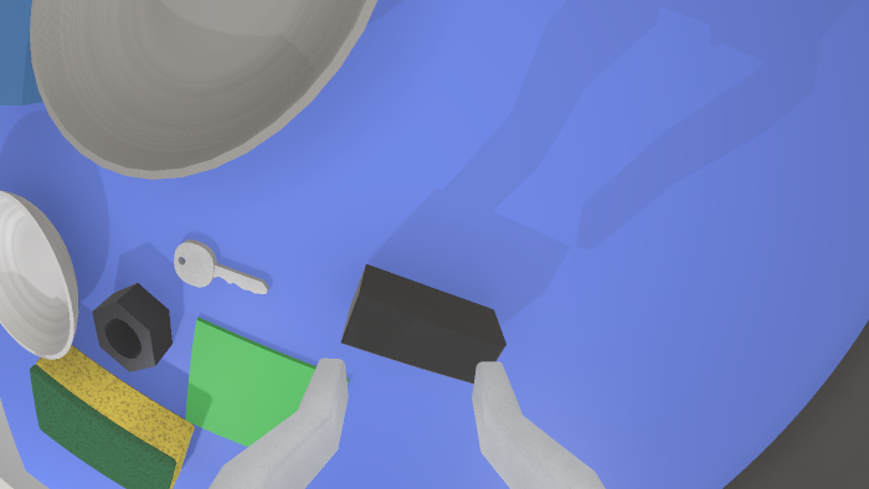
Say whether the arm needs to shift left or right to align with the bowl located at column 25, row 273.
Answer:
left
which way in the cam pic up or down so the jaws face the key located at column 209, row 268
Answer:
up
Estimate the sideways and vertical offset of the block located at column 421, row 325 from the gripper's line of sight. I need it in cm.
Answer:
0.4 right / 1.6 up
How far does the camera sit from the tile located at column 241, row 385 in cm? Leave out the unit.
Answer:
19.1
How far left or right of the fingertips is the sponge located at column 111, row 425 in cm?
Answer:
17.4 left
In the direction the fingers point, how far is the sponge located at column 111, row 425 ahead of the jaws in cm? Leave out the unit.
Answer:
0.7
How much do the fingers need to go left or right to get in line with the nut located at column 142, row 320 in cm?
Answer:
12.8 left
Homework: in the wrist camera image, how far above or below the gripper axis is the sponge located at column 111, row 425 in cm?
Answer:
5.3 down
